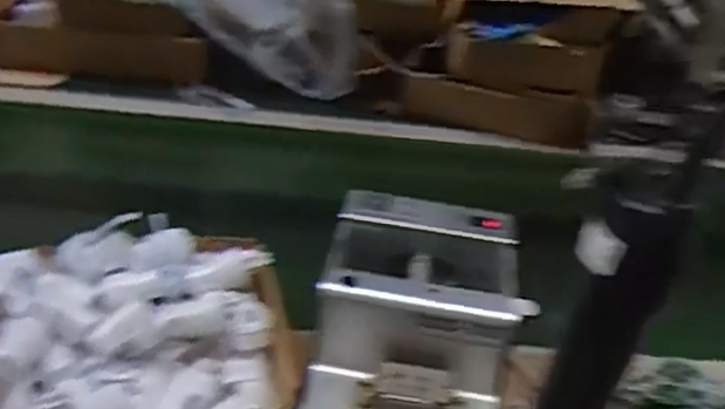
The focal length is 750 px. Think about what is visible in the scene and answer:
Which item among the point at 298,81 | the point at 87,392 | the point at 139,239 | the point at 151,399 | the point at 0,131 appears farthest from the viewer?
the point at 0,131

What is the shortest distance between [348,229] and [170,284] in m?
0.152

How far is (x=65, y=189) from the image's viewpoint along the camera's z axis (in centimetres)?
114.2

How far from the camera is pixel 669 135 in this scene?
1.121 meters

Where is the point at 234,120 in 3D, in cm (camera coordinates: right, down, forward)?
(-17.5, -11.6, 102.9)

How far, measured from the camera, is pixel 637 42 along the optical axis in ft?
3.962

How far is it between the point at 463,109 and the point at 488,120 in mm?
38

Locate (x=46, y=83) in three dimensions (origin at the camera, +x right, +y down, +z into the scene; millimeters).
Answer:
(-452, -172, 1070)

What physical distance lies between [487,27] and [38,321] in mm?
714

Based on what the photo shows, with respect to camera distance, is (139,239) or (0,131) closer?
(139,239)

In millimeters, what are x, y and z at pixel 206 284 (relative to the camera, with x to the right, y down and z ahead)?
(-121, 62, 580)

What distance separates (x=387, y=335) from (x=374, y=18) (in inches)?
26.59

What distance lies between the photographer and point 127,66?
1080mm

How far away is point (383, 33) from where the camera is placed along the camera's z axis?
1.092m

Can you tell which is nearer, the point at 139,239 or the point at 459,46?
the point at 139,239

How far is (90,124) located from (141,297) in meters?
0.625

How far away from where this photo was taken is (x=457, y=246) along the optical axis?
0.530 metres

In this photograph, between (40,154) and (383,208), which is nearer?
(383,208)

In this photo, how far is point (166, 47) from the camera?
109.3 cm

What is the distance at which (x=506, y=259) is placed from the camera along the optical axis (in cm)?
51.3

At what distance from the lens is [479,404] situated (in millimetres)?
477

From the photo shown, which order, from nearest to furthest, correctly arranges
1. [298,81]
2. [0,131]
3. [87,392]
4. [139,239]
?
[87,392], [139,239], [298,81], [0,131]

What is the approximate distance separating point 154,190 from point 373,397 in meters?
0.779
